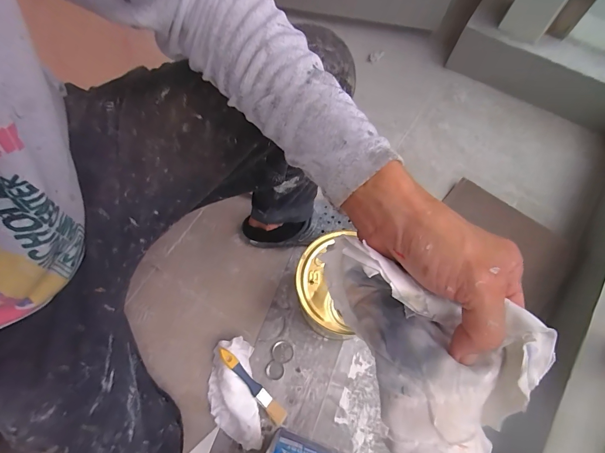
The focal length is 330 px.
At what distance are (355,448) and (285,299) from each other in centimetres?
29.8

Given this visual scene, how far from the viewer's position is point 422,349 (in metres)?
0.199

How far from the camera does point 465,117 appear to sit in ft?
2.771

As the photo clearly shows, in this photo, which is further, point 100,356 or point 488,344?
point 100,356

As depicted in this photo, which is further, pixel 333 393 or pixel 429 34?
pixel 429 34

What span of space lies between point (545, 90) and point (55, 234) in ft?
3.357

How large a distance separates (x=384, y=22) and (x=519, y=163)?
53.7 cm

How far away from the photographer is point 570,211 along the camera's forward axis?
0.746 meters

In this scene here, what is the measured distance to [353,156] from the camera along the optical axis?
213 mm

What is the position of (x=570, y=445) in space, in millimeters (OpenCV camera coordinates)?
(408, 333, 509)

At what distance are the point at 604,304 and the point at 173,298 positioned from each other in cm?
82.9

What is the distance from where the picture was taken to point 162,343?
66.7 centimetres

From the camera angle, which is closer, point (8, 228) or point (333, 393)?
point (8, 228)

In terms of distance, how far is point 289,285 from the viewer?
0.714 m

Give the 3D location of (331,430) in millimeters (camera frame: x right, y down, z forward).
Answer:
(53, 379, 621)

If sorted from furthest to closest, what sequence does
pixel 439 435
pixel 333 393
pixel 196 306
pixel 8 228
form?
pixel 196 306 → pixel 333 393 → pixel 8 228 → pixel 439 435

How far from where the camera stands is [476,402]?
0.614ft

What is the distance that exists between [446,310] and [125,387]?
475 mm

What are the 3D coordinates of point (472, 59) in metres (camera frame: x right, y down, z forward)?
(0.437, -0.429, 0.858)

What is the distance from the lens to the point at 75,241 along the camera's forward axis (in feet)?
1.196

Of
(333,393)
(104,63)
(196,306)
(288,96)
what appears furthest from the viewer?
(104,63)

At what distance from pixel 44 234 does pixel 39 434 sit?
30.4 cm

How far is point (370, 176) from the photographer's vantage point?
0.683ft
